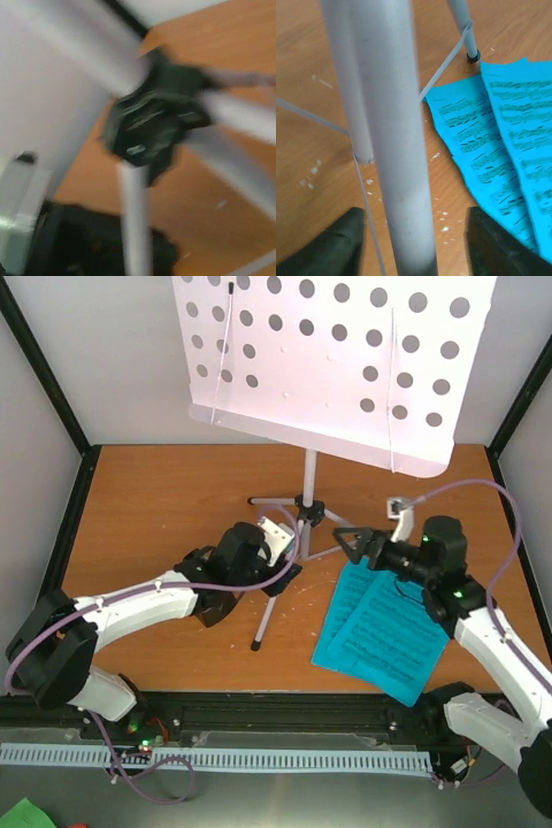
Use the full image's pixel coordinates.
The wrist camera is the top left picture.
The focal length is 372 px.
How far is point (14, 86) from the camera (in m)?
0.78
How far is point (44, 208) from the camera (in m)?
0.24
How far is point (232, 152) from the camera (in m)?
0.20
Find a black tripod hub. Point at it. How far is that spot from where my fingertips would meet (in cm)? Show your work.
Where the fingertips would meet: pixel (158, 264), depth ≈ 9.6 cm
Black tripod hub: pixel (153, 116), depth ≈ 16.3 cm
Forward = object depth - fingertip depth = 16.3 - 9.6 = 6.7 cm
Right of the fingertips ≈ -0.1 cm
Down from the fingertips ≈ -4.2 cm
Distance = sqrt(forward^2 + right^2 + down^2) = sqrt(6.7^2 + (-0.1)^2 + (-4.2)^2) = 7.9 cm
